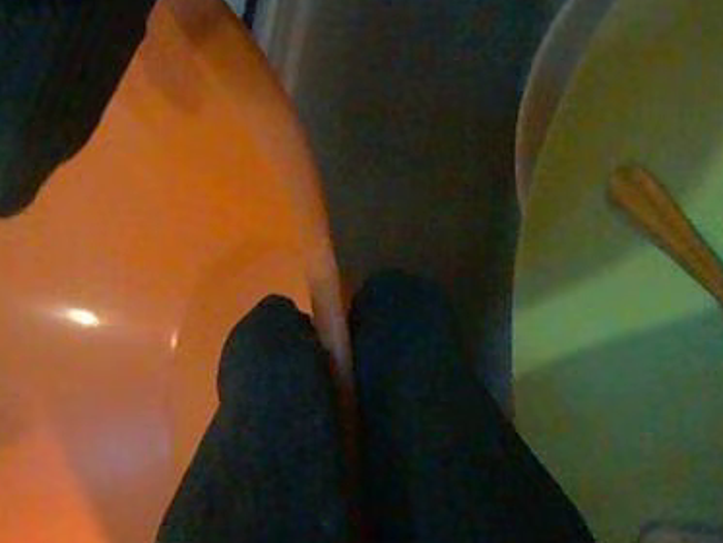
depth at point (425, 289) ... 91 millimeters.
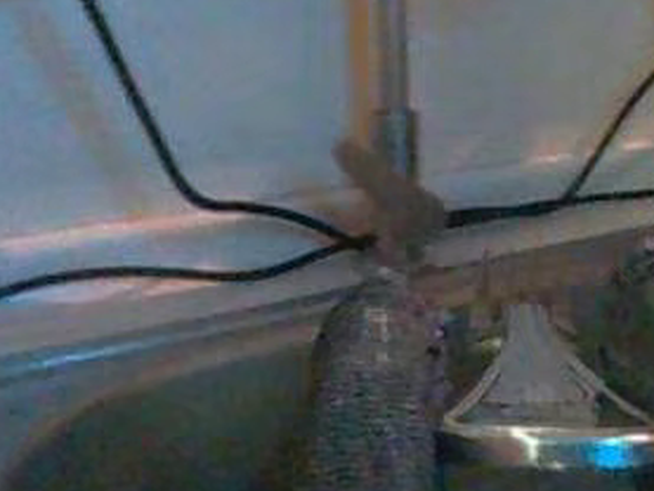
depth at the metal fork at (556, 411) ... 82 millimeters.
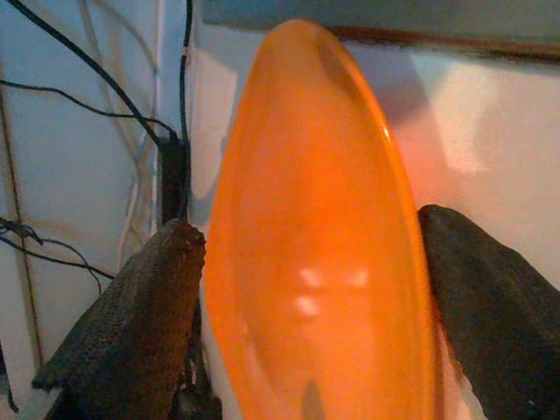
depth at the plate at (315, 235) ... 165 millimeters.
